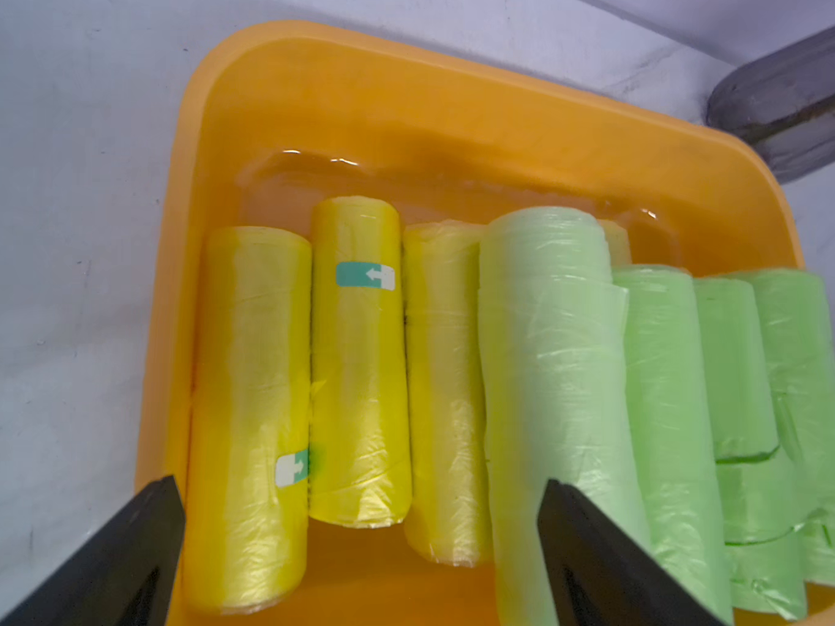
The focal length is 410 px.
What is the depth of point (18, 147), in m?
0.188
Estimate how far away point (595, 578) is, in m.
0.074
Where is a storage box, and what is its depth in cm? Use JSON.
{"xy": [434, 116], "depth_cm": 21.3}
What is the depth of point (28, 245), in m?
0.181
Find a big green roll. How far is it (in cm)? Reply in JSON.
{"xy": [548, 369], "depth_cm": 14.4}
